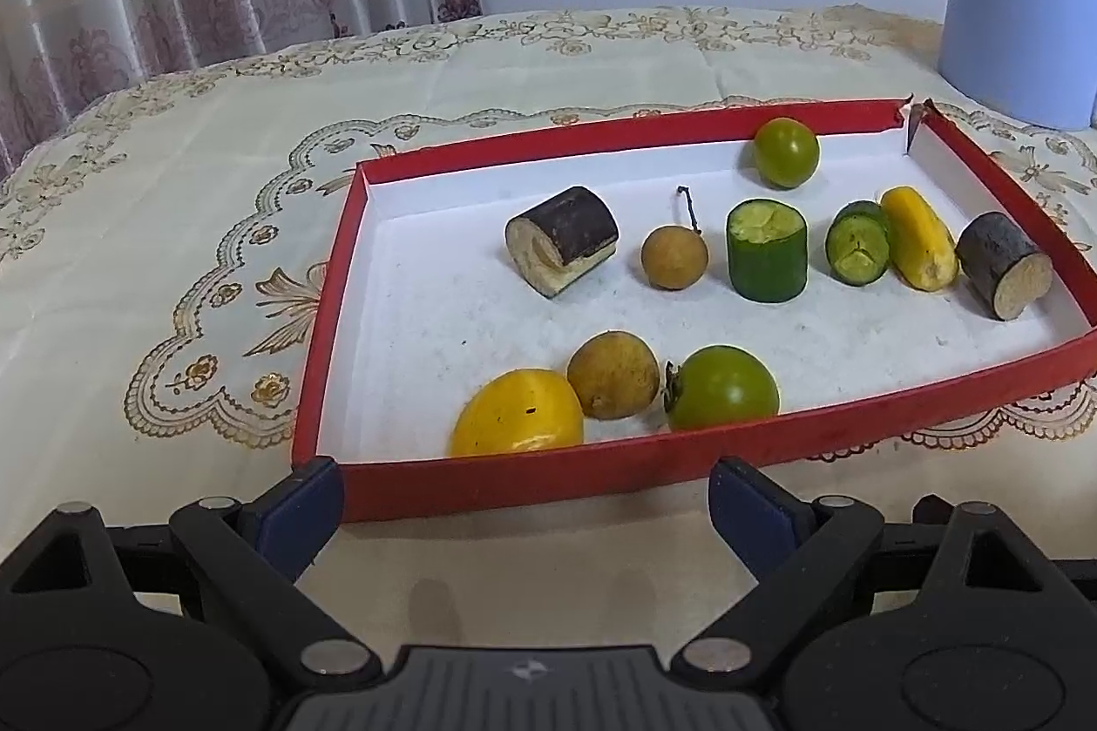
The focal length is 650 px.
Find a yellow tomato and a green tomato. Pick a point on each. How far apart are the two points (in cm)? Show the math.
Yellow tomato: at (525, 411), depth: about 19.9 cm
Green tomato: at (724, 383), depth: about 19.1 cm
Gap in the image plane: about 6.1 cm
Depth gap = 19.9 - 19.1 = 0.8 cm
Distance = sqrt(gap in the image plane^2 + depth gap^2) = sqrt(6.1^2 + 0.8^2) = 6.2 cm
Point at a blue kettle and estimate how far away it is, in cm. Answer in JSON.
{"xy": [1034, 45], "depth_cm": 34.5}
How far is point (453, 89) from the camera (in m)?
0.468
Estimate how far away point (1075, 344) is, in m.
0.177
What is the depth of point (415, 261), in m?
0.305
